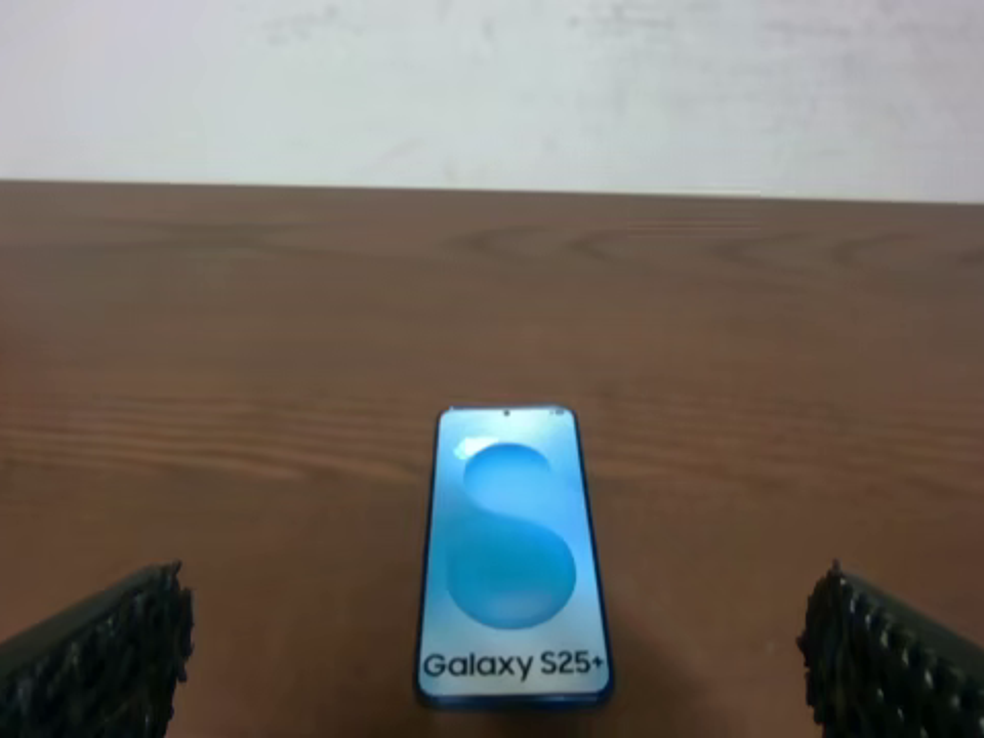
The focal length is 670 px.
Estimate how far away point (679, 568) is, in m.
0.294
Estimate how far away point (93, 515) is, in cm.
31.2
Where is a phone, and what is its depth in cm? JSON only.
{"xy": [513, 648], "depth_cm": 25.5}
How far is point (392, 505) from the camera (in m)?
0.320
